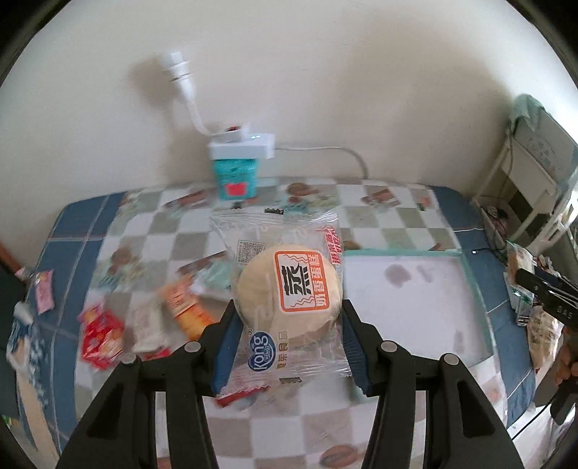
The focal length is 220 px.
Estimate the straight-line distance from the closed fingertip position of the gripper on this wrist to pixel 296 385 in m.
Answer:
0.19

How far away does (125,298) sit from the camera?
0.974 feet

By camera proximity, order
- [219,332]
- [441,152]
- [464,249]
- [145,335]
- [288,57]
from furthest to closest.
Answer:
[441,152], [464,249], [288,57], [145,335], [219,332]

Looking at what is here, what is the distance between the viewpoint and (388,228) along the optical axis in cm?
42.7

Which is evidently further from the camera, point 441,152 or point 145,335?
point 441,152

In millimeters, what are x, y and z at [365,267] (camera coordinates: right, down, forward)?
(133, 34, 364)

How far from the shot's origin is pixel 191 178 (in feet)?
1.50

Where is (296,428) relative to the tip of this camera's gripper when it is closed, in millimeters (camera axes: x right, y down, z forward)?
(11, 200, 87)

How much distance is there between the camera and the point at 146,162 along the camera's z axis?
0.40 m

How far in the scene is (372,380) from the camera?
6.2 centimetres

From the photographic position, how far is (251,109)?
35.0 centimetres

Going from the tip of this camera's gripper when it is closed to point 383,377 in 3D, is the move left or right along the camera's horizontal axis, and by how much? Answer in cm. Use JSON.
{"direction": "right", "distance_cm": 3.3}

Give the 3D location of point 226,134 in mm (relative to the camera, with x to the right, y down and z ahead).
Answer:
(-106, -196, 338)

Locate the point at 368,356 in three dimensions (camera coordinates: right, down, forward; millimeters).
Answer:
(30, 40, 72)

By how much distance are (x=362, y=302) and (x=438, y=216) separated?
0.34 metres

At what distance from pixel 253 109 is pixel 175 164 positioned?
212mm

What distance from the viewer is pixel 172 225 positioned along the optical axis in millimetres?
393

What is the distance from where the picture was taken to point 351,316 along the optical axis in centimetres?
9.9

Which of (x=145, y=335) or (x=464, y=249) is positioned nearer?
(x=145, y=335)

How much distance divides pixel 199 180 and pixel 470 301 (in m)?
0.64

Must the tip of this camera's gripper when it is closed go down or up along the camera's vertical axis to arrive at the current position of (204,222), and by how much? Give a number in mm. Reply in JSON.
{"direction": "up", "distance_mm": 83}

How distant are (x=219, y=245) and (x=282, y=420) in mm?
296

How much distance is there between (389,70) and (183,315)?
0.55 metres

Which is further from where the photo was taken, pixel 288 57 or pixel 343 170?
pixel 343 170

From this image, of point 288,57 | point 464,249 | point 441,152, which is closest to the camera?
point 288,57

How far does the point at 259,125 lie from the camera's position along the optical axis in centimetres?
38.0

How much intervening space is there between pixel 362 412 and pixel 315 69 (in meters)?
0.55
